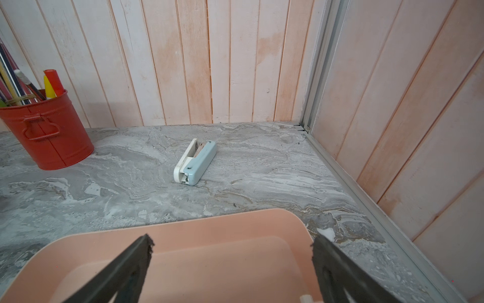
Looking at this photo, what's the depth of the pink tray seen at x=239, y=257? I need it in inches. Number only.
Answer: 7.6
how to center the jaws on the pink tray? left or right, up or down, how much
I need it in inches.
Answer: 0.3 right, 4.0 down
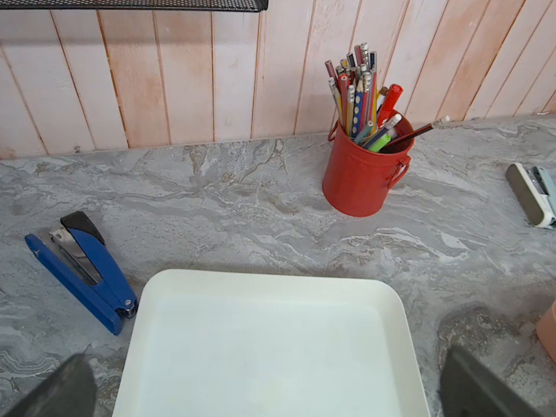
Looking at this photo, what's the depth of the white tray seen at x=270, y=375? I need it in inches. Number only.
Answer: 13.5
how to center the jaws on the white tray seen at x=270, y=375? left or right, up or down, how much
I need it in inches.
Answer: 0.1 right, 9.4 down
